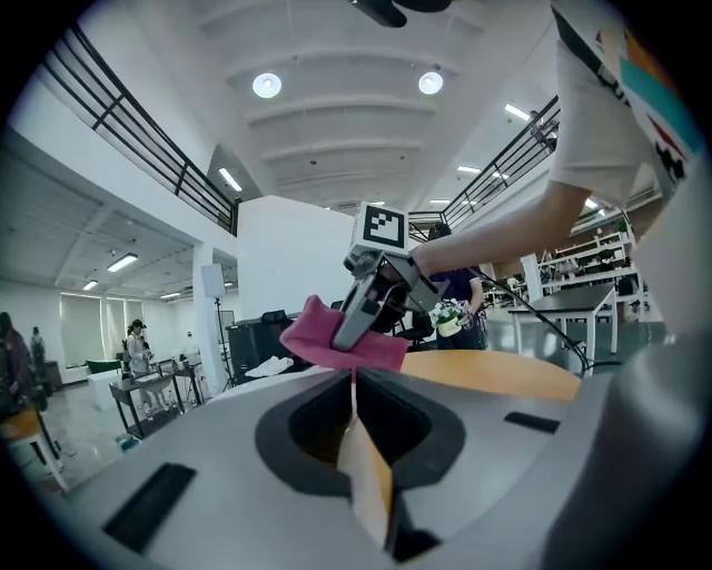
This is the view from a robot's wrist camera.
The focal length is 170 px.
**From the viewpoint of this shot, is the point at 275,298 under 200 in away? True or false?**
True

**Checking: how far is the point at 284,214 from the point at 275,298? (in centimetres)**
175.8 cm

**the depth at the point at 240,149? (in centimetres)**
316.3 cm

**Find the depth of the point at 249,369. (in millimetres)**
2016 mm

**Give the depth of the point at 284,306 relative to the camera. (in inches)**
117.9 in

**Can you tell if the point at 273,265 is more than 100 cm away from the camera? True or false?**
True

